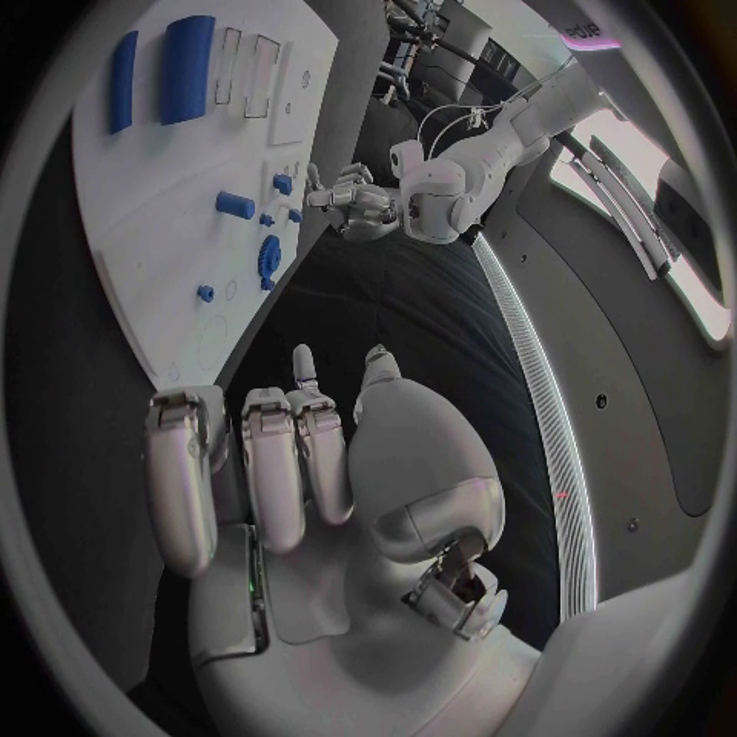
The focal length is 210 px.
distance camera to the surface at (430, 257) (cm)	166.4
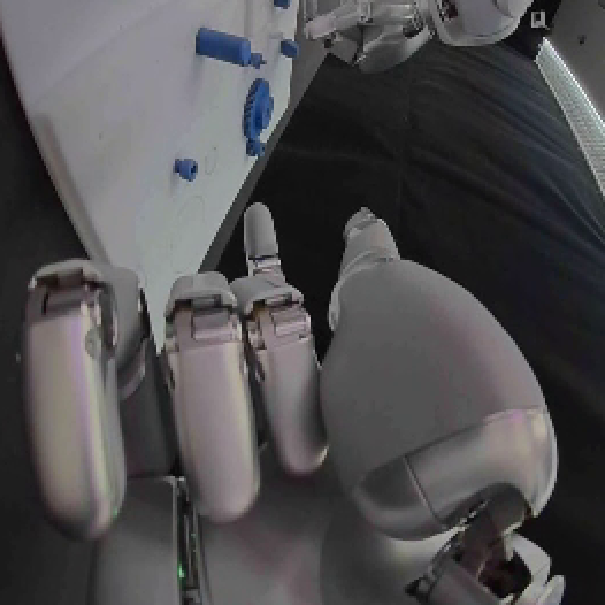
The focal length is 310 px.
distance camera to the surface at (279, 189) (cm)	87.9
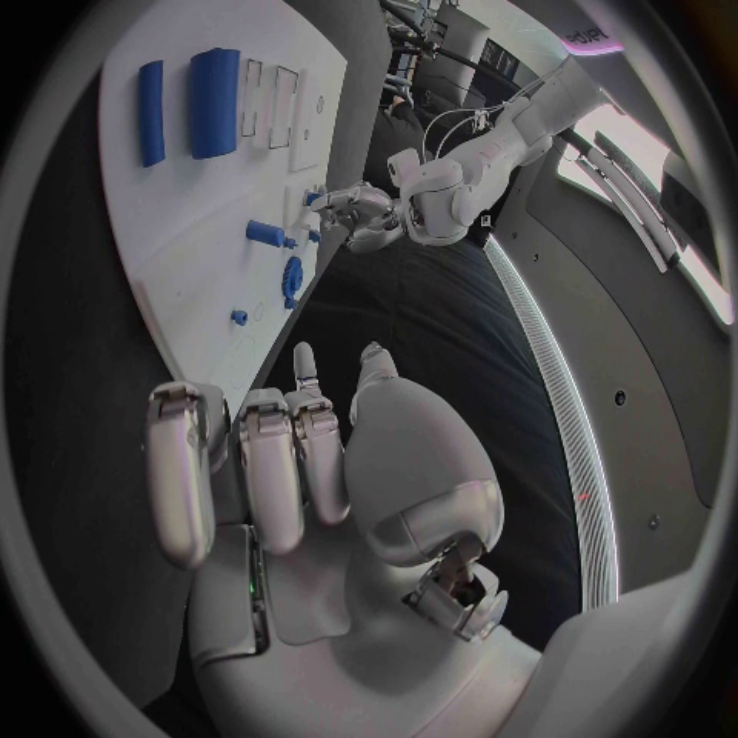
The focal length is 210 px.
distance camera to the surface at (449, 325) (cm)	122.3
